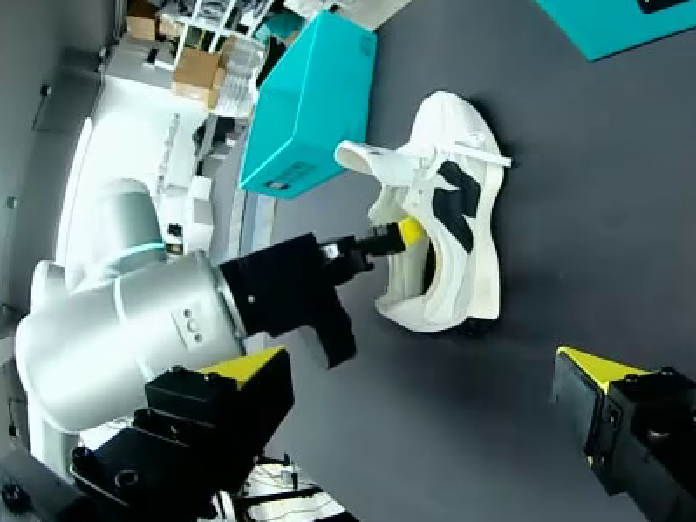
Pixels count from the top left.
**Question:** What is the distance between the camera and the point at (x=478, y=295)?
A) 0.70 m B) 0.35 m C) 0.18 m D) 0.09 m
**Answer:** B

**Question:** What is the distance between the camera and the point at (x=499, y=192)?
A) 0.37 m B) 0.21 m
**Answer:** A

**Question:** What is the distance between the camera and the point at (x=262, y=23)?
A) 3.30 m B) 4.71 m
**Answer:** A

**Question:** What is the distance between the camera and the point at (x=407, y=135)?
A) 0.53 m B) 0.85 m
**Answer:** A

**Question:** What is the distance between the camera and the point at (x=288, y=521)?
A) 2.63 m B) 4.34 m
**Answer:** A

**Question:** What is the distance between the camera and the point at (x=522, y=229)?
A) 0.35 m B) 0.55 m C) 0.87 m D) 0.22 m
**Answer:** A

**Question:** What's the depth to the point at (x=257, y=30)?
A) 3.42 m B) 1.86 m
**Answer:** A

